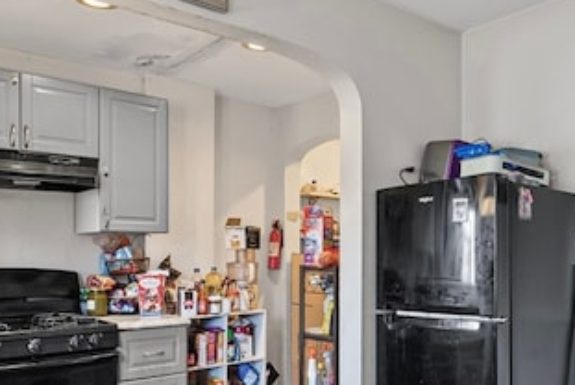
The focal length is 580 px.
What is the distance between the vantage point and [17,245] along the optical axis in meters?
3.37

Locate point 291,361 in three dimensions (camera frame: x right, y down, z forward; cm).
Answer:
(3, 135, 448)

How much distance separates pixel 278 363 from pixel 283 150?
1.68m

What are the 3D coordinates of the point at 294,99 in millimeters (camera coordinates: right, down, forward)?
(65, -679, 4438)

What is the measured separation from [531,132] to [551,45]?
16.0 inches

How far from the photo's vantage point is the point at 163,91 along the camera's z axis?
3957mm

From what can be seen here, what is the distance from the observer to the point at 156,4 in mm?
2177

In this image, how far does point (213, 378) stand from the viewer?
3532 mm

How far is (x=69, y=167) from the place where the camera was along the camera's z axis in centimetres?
323

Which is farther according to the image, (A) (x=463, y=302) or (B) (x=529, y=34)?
(B) (x=529, y=34)

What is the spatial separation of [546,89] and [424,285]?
1.17m

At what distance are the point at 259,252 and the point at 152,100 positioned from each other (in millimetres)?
1437

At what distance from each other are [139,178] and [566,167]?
2329 millimetres

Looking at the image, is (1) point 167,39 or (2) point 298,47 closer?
(2) point 298,47

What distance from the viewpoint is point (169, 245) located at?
12.7 feet

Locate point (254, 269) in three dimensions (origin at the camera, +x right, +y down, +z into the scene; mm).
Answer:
(-240, 577, 4247)

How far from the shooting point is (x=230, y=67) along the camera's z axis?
3.77 meters

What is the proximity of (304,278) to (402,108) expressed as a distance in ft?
3.20

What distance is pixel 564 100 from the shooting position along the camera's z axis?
107 inches

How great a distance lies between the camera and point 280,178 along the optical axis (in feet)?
15.2

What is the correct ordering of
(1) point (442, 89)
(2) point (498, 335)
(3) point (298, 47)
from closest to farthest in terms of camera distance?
(2) point (498, 335) → (3) point (298, 47) → (1) point (442, 89)

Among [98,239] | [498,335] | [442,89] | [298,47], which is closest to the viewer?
[498,335]
